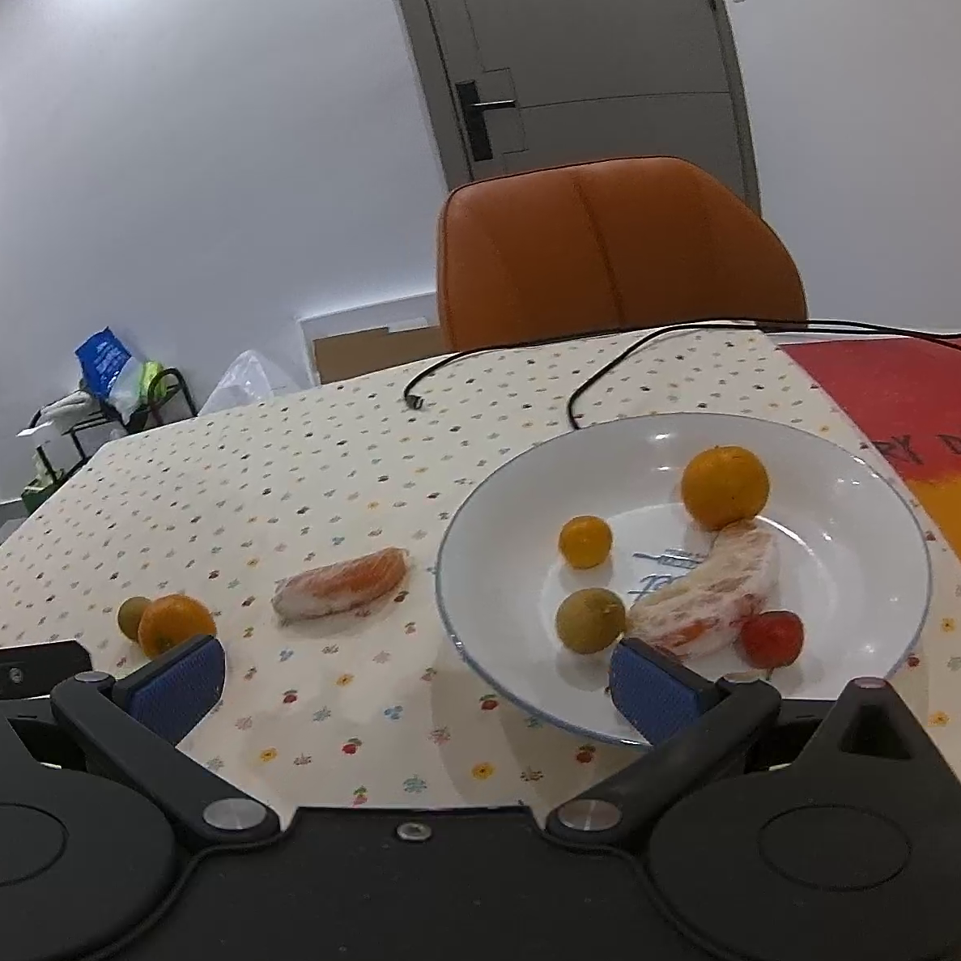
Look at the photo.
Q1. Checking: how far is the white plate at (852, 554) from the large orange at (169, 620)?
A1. 31.6 cm.

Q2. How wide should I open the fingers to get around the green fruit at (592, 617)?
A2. 2.8 cm.

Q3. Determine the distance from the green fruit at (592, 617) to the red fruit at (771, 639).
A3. 7.1 cm.

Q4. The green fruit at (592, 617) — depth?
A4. 21.9 cm.

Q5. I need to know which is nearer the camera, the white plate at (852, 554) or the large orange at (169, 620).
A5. The white plate.

